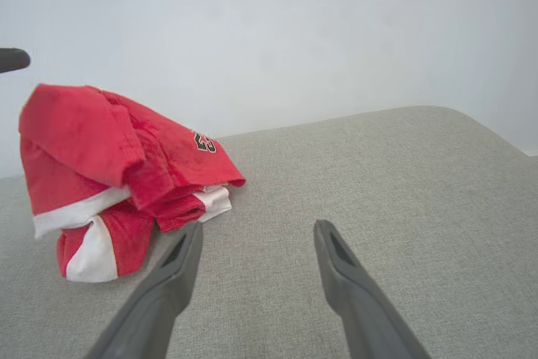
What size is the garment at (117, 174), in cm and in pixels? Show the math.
Real size ~ 13.3 cm
Edges: (60, 85), (152, 227)
Size in the image = sqrt((152 - 60)**2 + (227 - 85)**2) = 169 px
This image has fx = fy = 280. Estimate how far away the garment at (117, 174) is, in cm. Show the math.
Distance = focal length * real size / size in the image = 280 * 13.3 / 169 = 22.0 cm
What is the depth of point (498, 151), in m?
0.341
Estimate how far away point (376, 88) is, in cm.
57.9
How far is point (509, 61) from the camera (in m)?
0.565
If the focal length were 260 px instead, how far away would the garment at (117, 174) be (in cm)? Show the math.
Distance = focal length * real size / size in the image = 260 * 13.3 / 169 = 20.5 cm
